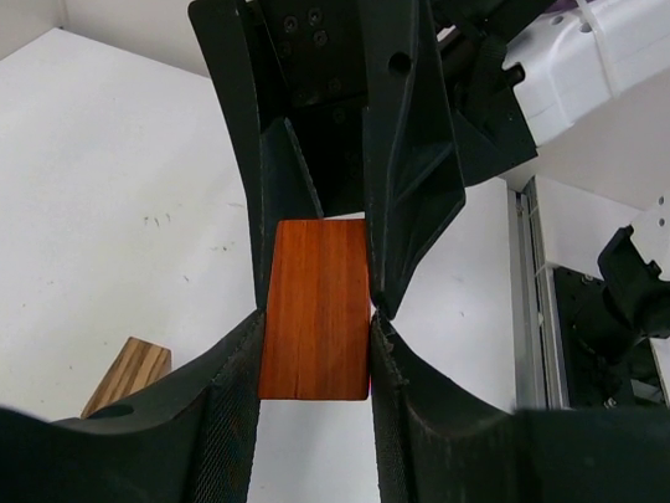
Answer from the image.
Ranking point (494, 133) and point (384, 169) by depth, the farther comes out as point (494, 133).
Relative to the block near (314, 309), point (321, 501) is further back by 22 centimeters.
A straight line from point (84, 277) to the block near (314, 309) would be 38 centimeters long.
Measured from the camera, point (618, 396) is 48 centimeters away.
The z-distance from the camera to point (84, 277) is 44 centimeters.
